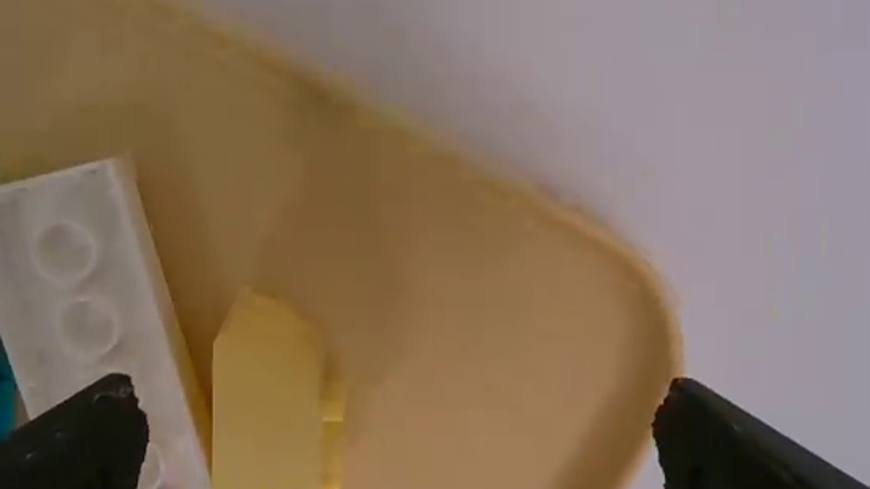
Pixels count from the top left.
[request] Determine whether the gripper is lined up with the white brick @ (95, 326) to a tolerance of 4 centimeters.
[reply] Nope
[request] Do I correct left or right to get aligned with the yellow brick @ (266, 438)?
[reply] Left
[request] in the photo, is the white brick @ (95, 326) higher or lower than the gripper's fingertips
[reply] Higher
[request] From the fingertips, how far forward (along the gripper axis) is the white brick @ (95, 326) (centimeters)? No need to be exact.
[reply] 3 centimeters
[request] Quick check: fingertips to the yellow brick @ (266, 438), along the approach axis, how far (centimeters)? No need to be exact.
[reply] 1 centimeter
